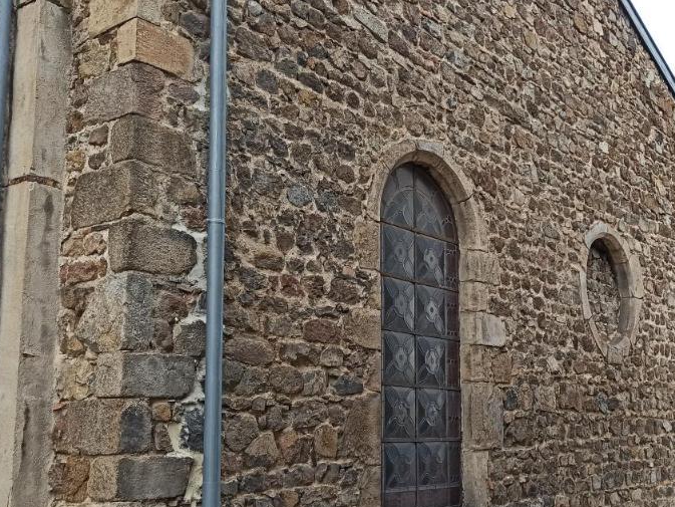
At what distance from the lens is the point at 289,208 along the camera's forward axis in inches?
168

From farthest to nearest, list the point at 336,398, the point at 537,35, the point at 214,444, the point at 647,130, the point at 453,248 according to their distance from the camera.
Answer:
the point at 647,130
the point at 537,35
the point at 453,248
the point at 336,398
the point at 214,444

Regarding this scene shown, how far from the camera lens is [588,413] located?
6319 mm

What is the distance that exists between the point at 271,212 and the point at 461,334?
5.71 ft

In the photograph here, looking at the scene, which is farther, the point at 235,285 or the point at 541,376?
the point at 541,376

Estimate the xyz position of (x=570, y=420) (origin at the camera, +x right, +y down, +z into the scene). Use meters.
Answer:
(1.68, 1.20, 6.09)

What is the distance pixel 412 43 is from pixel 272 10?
3.95ft

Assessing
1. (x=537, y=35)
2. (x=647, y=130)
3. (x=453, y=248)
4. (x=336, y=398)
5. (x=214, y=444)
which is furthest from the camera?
(x=647, y=130)

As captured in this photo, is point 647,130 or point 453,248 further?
point 647,130

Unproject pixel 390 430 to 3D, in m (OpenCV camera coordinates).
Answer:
(0.30, 0.99, 4.79)

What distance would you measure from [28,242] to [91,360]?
2.02ft

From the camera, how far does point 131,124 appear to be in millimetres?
3747

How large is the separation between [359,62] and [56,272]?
201 cm

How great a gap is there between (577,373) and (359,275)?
247 centimetres

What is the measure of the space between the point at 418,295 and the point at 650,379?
10.4 feet

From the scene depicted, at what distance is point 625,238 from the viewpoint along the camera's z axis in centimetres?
717

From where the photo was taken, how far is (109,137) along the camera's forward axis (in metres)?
3.83

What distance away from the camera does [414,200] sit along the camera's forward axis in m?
5.26

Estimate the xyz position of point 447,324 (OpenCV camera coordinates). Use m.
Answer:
(0.69, 0.44, 5.33)

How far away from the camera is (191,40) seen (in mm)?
4021

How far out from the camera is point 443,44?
5577 millimetres

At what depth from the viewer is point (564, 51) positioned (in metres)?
6.88

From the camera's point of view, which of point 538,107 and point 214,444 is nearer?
point 214,444
